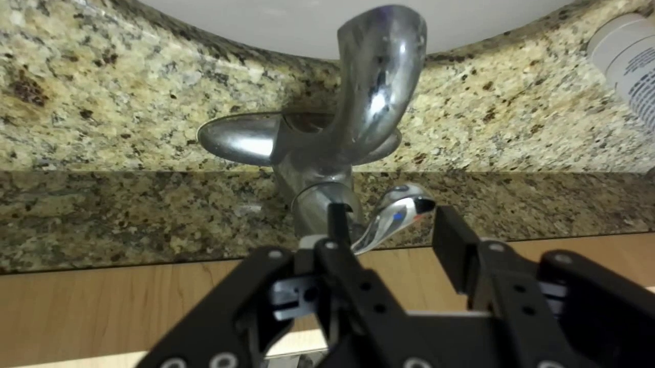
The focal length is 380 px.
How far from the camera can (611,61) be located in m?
0.25

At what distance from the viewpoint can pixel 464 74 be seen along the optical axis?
0.899 ft

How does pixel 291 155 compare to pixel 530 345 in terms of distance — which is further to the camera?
pixel 291 155

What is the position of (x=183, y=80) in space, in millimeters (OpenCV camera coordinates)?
(-88, -65, 230)

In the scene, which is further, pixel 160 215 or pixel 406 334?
pixel 160 215

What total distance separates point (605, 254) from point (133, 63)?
0.44 meters

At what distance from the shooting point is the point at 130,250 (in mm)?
256

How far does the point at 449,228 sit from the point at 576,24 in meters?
0.20

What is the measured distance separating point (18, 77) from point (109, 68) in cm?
5.0

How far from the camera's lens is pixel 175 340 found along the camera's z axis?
0.08 meters

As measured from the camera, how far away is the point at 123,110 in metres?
0.24

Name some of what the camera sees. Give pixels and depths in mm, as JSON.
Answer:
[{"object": "chrome faucet", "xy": [328, 147], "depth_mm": 215}]

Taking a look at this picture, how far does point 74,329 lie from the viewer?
0.22 metres

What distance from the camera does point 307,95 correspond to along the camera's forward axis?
25.8 cm

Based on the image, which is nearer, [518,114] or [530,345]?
[530,345]

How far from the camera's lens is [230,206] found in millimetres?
293

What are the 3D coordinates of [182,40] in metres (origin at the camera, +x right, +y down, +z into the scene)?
(-0.081, -0.082, 0.211)

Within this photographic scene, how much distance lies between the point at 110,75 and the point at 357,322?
8.34 inches
